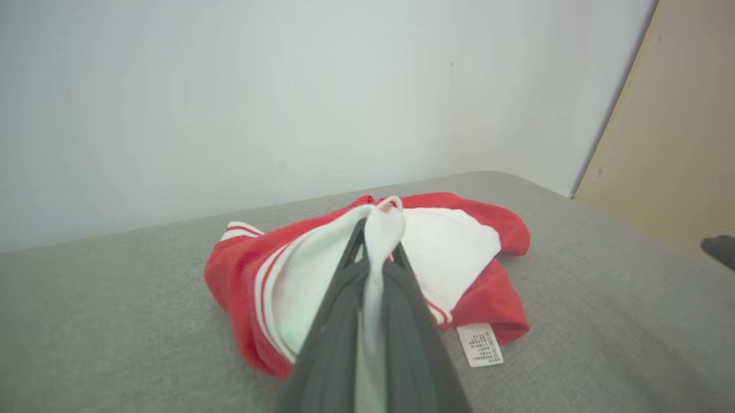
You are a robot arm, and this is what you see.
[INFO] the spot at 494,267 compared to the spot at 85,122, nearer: The spot at 494,267
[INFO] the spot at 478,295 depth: 21.5 cm
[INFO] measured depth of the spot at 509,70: 73.8 cm
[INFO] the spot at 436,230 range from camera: 28.1 cm
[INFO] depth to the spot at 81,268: 23.8 cm
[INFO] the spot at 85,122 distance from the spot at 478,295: 56.5 cm
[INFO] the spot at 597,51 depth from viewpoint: 87.1 cm
